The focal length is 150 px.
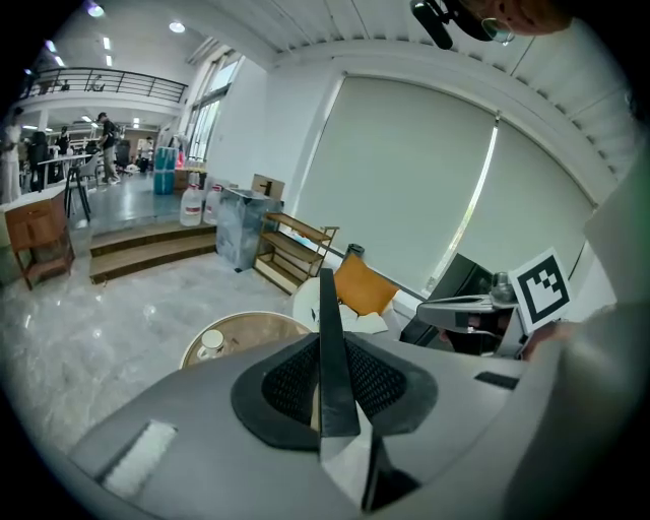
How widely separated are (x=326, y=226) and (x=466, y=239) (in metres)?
1.32

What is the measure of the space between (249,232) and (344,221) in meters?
1.00

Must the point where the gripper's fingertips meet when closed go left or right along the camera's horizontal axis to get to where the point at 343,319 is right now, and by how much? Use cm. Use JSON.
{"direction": "right", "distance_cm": 13.2}

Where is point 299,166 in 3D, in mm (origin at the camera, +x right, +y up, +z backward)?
(-304, 1021, -1548)

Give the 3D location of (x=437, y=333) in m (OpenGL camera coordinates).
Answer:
(0.627, -0.431, -0.706)

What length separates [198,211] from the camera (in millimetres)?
1610

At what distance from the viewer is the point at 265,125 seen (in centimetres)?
156.9

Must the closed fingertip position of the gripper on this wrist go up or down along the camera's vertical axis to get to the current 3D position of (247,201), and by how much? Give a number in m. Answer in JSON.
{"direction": "up", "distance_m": 0.555}

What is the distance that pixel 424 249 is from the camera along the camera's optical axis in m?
1.36

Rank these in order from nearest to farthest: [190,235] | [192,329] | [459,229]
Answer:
[192,329] < [459,229] < [190,235]

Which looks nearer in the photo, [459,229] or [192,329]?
[192,329]

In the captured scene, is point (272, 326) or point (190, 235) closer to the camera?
point (272, 326)

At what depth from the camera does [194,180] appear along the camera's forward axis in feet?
5.49

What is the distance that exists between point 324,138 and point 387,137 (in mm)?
707

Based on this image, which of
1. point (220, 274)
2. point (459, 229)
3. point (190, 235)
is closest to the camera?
point (459, 229)

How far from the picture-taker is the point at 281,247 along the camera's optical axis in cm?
143.4

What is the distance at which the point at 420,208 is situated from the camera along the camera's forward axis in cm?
128.9

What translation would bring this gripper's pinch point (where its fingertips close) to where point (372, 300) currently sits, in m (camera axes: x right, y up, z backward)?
(0.373, -0.301, -1.115)

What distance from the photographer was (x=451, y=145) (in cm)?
100.2

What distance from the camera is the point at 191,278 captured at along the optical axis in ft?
3.86

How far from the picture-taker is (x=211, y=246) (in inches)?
63.43

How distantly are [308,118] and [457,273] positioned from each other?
6.505ft

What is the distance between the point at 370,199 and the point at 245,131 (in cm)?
210.3

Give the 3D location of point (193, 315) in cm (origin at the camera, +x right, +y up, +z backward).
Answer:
(-100.3, -43.7, -90.5)

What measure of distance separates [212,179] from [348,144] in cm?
196.9

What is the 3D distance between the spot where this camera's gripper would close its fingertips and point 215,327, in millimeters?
688

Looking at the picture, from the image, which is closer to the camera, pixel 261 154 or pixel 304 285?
pixel 304 285
